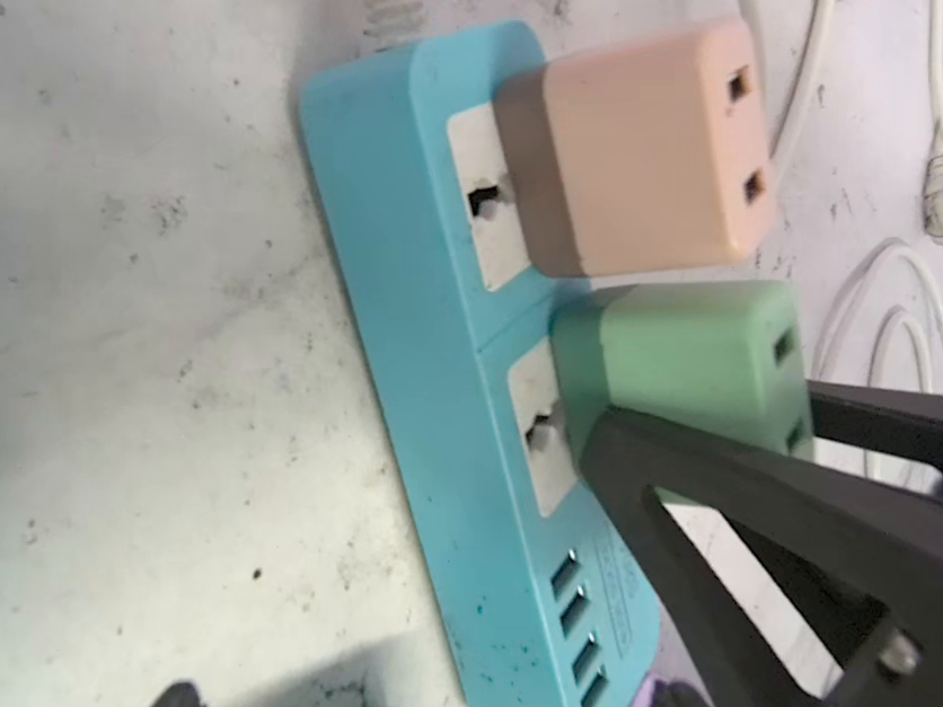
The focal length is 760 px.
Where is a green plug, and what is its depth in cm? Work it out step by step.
Pixel: (679, 358)
Endpoints: (556, 375), (803, 367)
Apparent size = √((803 − 556)² + (375 − 367)²) = 247 px
Actual size ≈ 4.9 cm
Distance = focal length × actual size ÷ apparent size = 760 × 4.9 ÷ 247 = 15.1 cm
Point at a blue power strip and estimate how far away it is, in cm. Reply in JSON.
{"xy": [408, 358], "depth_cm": 16.1}
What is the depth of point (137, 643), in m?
0.138
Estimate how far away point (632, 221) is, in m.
0.135
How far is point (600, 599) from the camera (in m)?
0.180
